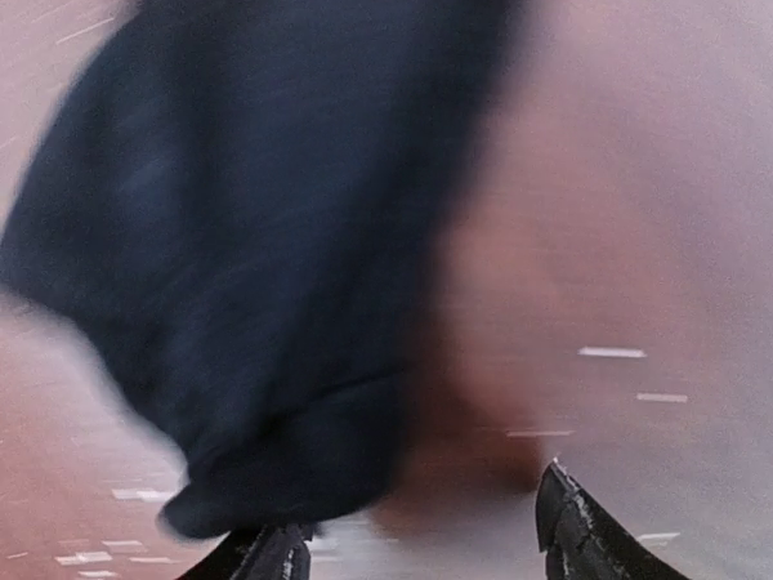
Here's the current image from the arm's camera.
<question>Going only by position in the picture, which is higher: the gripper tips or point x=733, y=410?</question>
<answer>In the picture, point x=733, y=410 appears higher than the gripper tips.</answer>
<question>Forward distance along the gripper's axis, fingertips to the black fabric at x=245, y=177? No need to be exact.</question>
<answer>3 centimetres forward.</answer>
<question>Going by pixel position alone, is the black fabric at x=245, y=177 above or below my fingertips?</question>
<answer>The black fabric at x=245, y=177 appears above the fingertips in the photo.</answer>
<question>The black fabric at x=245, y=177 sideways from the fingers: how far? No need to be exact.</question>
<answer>That's 4 centimetres left.</answer>
